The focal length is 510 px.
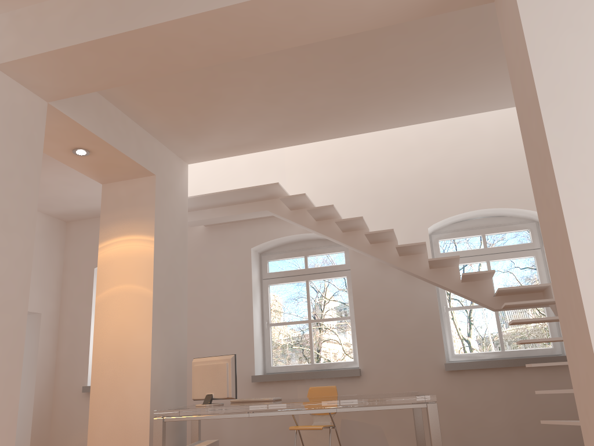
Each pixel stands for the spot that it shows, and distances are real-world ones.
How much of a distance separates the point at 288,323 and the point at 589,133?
16.6 ft

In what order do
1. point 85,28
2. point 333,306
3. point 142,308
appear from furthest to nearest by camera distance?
point 333,306, point 142,308, point 85,28

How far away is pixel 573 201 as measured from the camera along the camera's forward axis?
85.2 inches

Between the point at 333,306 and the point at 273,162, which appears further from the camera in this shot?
the point at 333,306

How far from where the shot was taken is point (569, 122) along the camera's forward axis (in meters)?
2.26

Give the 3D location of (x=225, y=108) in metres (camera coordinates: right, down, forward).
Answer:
(-0.67, -1.07, 4.84)

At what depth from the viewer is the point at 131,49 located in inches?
129

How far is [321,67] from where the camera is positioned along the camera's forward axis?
4.28 metres

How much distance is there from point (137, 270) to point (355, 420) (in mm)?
2996

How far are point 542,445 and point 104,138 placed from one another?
5.27m

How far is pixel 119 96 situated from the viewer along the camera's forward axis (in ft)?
14.9

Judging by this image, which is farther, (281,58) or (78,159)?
(78,159)

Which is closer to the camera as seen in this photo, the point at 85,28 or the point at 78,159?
the point at 85,28

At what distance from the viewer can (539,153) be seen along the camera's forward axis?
2447mm

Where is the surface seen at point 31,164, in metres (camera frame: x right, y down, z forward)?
(-1.85, -0.41, 3.58)

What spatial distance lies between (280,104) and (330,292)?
440cm

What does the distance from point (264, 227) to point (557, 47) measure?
487cm

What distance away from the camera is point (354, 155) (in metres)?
6.79

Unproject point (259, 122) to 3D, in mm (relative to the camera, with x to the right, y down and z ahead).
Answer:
(-374, -999, 5136)

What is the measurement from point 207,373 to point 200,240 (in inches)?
108

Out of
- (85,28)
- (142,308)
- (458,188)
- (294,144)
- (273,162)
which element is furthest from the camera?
(273,162)

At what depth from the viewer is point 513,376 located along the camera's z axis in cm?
558

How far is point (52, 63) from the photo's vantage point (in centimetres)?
337
